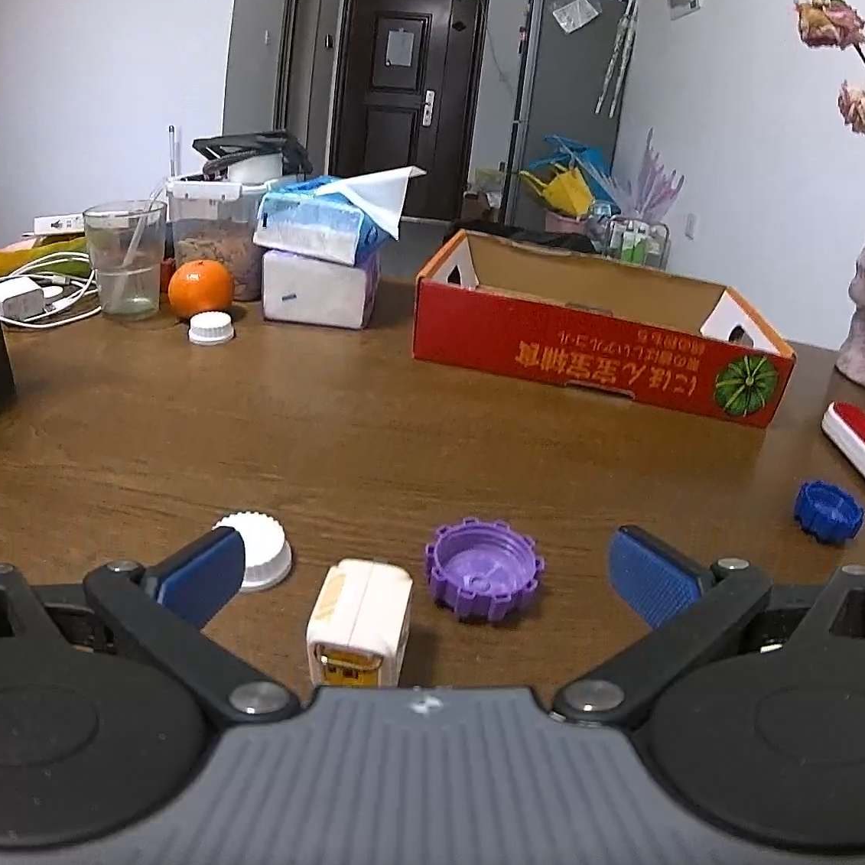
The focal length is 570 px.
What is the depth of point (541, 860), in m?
0.036
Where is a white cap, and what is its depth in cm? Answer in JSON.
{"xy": [268, 551], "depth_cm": 25.2}
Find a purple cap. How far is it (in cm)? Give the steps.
Position in the image: (484, 569)
Edges: (425, 563), (539, 577)
Apparent size = sqrt((539 - 425)^2 + (577 - 563)^2) = 115 px
True size ≈ 5.3 cm
Distance = focal length * true size / apparent size = 570 * 5.3 / 115 = 26.3 cm
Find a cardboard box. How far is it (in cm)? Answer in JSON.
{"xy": [501, 307], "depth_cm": 45.1}
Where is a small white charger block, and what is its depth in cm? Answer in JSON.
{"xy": [361, 614], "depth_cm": 19.5}
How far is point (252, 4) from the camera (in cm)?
236.8
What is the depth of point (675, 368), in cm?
44.1
